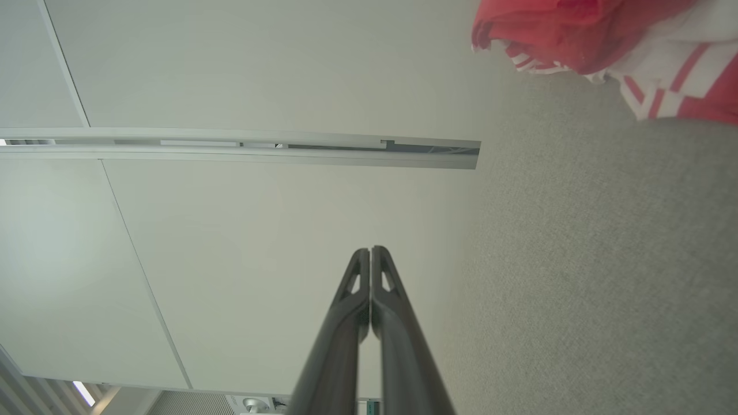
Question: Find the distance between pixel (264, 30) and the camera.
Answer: Roughly 0.451 m.

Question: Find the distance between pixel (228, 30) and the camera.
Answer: Roughly 0.449 m.

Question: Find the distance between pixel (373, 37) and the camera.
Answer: Roughly 0.452 m.

